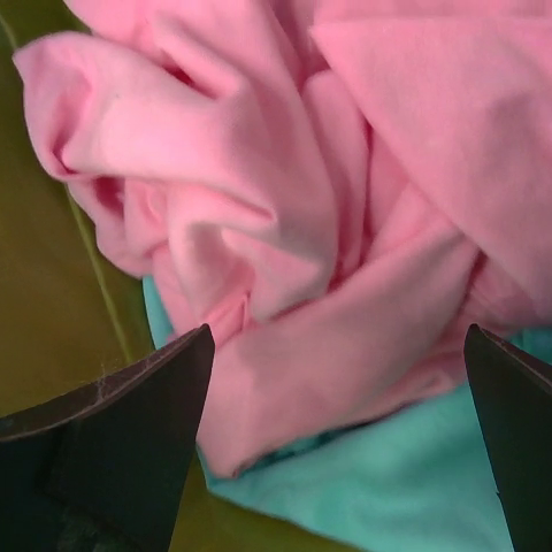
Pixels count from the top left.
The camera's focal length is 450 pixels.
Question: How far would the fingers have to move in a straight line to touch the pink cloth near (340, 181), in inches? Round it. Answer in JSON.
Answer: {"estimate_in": 2}

